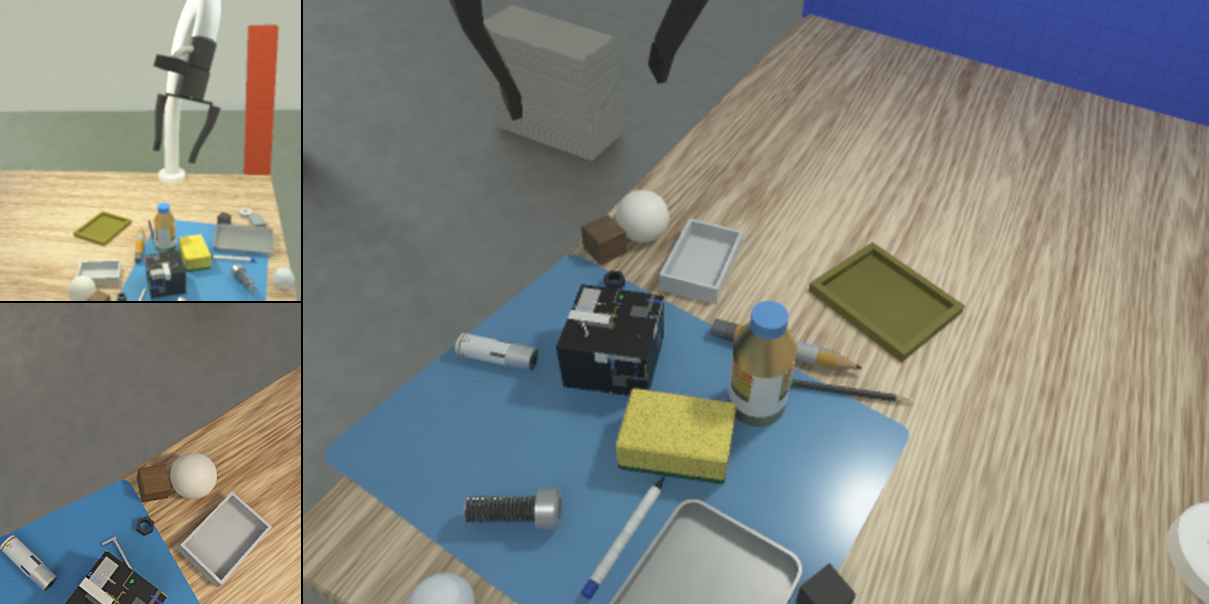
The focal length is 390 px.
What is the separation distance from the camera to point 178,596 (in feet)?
1.44

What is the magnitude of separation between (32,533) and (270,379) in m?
1.57

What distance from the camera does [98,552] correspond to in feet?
1.48

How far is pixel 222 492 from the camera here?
1.652 feet

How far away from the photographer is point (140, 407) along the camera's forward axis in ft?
5.47

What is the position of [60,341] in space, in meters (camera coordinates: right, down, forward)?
(-0.409, -0.508, 1.779)

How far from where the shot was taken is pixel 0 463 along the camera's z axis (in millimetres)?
1490

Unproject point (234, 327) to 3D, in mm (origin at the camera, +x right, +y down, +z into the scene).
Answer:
(403, -603, 1921)

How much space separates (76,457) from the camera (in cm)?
153.4

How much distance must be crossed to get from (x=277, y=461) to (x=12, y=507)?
3.718 feet

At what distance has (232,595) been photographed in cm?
44.8

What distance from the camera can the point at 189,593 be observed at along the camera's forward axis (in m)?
0.44

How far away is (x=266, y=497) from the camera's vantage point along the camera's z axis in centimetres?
50.7

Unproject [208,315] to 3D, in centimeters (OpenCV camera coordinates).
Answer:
(28.1, -67.1, 194.0)
